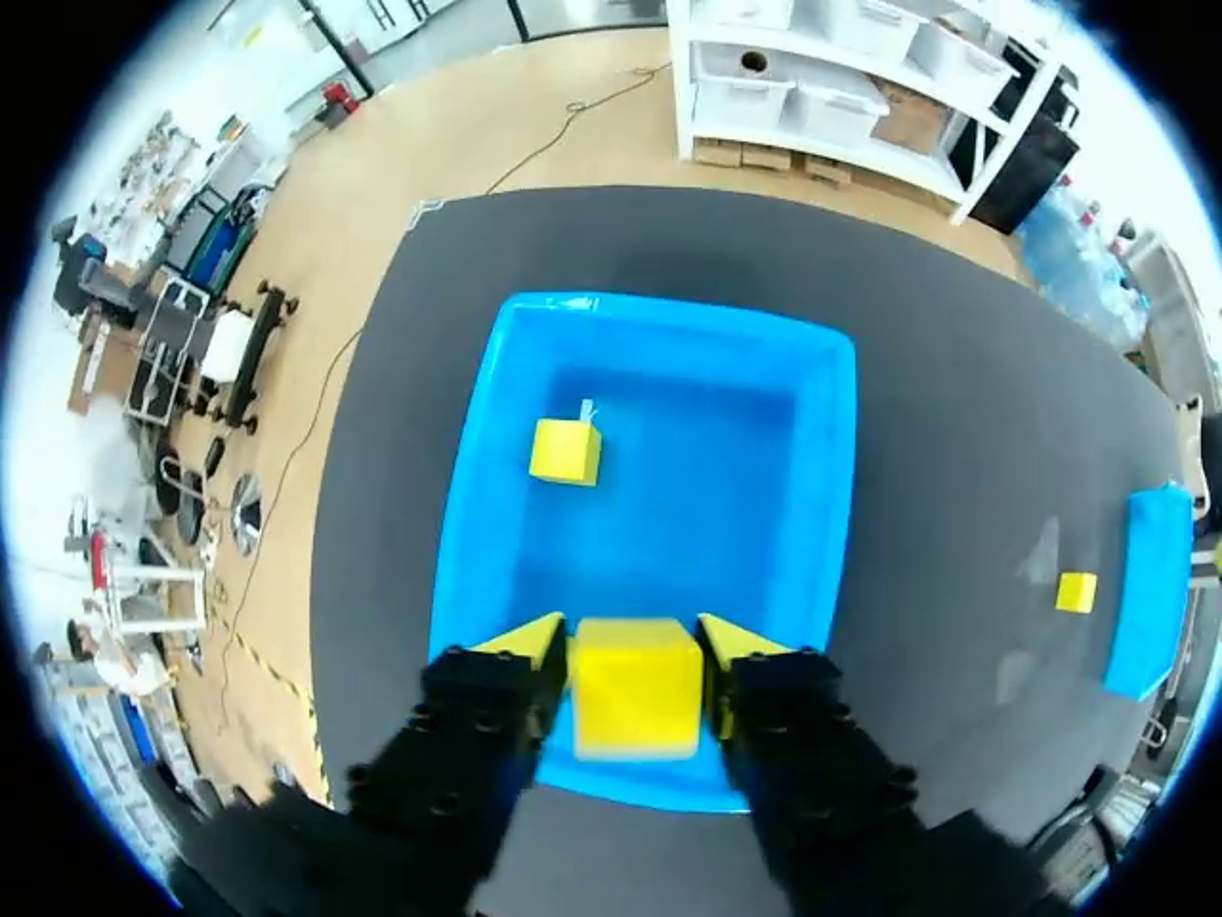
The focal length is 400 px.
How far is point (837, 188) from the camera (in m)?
1.048
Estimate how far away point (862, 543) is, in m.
0.210
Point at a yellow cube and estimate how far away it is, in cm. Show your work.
Position in the image: (566, 449)
Opposite edges: (562, 483), (569, 420)
Size in pixels = √((569 − 562)² + (483 − 420)²) = 63 px
Real size ≈ 3.2 cm
Distance = focal length × real size / size in pixels = 400 × 3.2 / 63 = 20.3 cm
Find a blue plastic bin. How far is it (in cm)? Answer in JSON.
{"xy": [715, 511], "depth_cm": 22.1}
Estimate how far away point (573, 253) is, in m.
0.263
